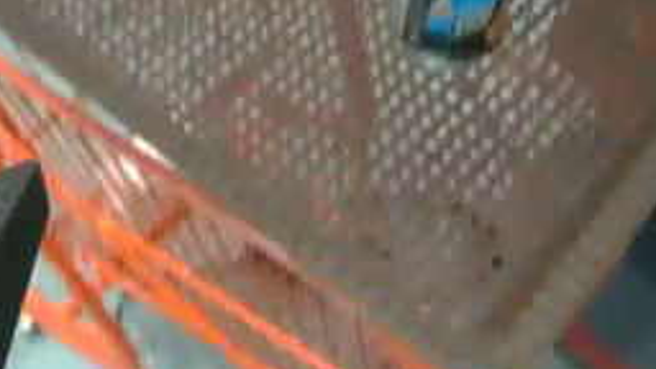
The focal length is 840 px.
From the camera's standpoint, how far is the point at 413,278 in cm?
42.4

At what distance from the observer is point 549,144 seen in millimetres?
465

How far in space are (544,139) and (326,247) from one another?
0.160 metres

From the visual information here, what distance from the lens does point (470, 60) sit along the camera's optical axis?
483mm

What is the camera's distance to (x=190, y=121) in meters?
0.470

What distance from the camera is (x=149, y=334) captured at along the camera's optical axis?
1.060 metres

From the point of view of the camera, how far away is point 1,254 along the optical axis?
110 millimetres

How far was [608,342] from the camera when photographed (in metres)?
1.105

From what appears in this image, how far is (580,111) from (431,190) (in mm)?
97

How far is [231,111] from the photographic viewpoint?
1.562ft

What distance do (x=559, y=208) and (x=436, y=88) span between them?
0.097 m

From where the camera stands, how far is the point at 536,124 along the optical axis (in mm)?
472

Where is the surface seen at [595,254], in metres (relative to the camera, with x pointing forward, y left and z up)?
(0.353, -0.109, -0.029)

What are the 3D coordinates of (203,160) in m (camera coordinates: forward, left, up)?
(0.394, 0.058, 0.011)

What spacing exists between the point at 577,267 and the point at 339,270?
0.097m

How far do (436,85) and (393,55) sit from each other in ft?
0.105

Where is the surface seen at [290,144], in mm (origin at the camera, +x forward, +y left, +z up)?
(466, 21, 21)
